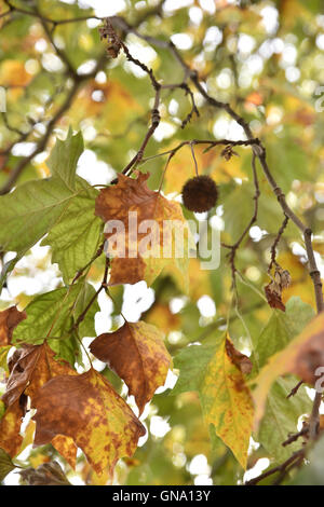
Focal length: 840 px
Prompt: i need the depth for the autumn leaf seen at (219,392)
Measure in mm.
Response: 615 mm.

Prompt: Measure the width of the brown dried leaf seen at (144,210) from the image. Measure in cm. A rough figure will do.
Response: 7 cm.

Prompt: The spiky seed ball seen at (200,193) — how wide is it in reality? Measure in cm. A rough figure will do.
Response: 3 cm.

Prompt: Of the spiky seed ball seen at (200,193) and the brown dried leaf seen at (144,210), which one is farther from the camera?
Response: The spiky seed ball.

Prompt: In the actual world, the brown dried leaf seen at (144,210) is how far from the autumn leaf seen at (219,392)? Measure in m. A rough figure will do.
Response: 0.15 m.

